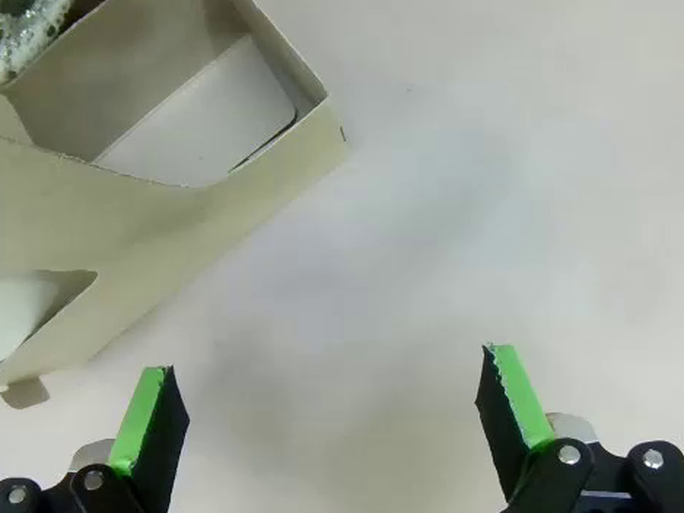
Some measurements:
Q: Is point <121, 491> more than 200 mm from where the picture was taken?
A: No.
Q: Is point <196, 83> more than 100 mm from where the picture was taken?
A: Yes.
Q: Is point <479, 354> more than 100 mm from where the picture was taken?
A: Yes.
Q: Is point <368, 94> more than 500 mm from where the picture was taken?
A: No.
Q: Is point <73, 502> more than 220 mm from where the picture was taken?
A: No.
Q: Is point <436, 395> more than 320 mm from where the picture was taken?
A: No.
